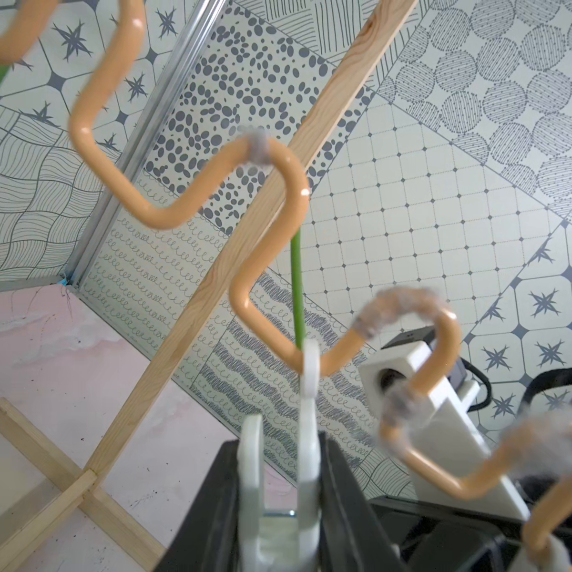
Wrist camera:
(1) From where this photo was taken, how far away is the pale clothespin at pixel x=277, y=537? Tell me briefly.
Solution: I'd say 6.6 centimeters.
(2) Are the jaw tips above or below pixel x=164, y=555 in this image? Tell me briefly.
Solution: In the image, the jaw tips are above pixel x=164, y=555.
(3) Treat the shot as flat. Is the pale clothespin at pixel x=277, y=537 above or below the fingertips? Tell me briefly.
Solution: In the shot, the pale clothespin at pixel x=277, y=537 is below the fingertips.
